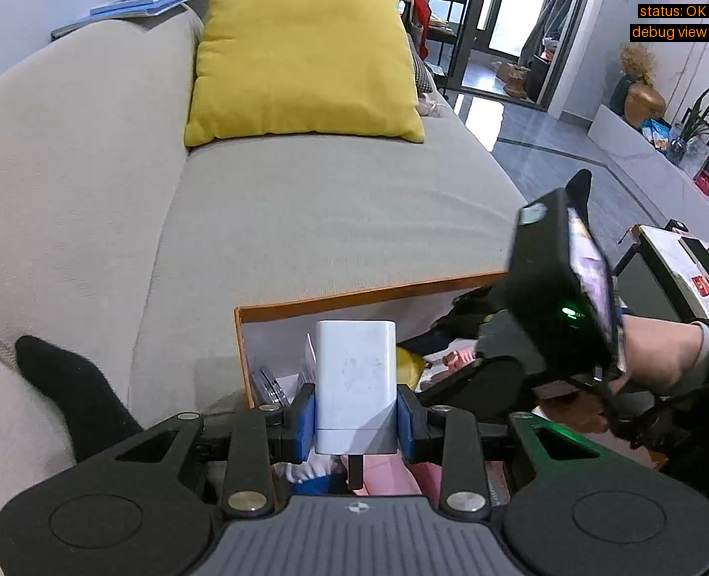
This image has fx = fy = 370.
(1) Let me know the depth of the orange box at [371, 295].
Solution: ~10.2 inches
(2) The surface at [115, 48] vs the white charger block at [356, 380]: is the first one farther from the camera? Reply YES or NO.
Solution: YES
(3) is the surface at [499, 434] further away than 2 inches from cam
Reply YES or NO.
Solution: YES
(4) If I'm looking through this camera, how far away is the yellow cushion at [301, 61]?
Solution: ~23.8 inches
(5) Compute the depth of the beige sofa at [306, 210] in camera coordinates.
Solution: ~19.7 inches
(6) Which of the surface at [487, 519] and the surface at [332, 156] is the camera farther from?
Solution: The surface at [332, 156]
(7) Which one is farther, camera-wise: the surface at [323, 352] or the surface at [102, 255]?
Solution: The surface at [102, 255]
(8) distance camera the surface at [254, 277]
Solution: ~16.3 inches
